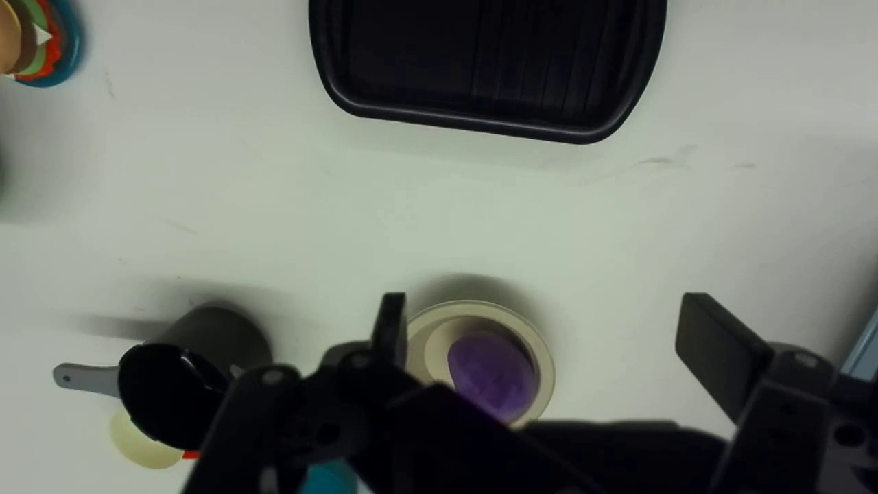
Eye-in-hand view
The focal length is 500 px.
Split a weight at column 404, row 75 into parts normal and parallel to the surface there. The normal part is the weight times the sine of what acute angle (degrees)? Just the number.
89

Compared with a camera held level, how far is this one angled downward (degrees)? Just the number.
68

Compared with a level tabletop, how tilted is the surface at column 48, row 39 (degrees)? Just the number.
64

